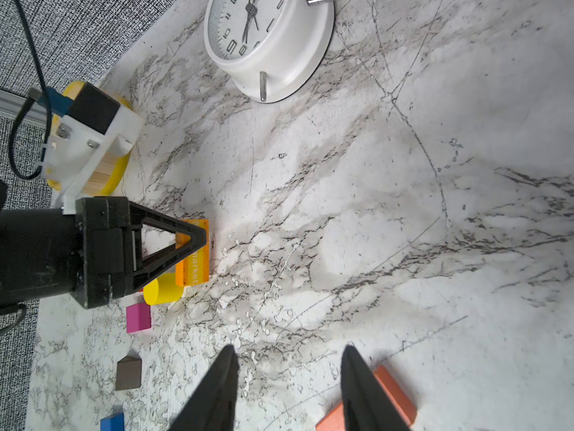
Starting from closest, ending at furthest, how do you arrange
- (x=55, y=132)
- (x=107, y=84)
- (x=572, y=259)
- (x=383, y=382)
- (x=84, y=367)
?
(x=572, y=259)
(x=383, y=382)
(x=55, y=132)
(x=84, y=367)
(x=107, y=84)

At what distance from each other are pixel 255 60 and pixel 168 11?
0.304 m

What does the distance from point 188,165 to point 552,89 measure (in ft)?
1.050

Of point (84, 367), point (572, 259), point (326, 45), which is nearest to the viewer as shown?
point (572, 259)

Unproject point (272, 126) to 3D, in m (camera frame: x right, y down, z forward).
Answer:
(-0.014, -0.079, 0.255)

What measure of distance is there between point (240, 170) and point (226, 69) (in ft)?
0.287

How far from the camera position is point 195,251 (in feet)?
0.821

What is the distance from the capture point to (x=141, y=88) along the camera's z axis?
1.390ft

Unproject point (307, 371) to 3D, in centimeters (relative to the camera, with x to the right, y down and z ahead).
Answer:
(1.5, 11.0, 20.7)

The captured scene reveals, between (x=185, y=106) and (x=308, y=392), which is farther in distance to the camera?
(x=185, y=106)

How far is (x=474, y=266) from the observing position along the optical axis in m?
0.154

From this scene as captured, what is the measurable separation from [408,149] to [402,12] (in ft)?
0.323

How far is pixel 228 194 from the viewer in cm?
28.0

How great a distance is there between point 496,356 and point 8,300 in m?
0.280

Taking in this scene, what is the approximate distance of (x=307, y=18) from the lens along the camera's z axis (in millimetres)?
206

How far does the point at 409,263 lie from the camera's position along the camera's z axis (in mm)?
174

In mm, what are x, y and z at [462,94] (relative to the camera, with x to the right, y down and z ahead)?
(110, -71, 166)

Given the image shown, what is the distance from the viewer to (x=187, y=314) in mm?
297

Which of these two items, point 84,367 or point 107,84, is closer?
point 84,367

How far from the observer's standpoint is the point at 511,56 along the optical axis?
153mm

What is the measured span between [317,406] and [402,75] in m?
0.231

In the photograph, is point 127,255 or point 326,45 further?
point 326,45

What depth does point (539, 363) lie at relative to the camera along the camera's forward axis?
0.443 ft
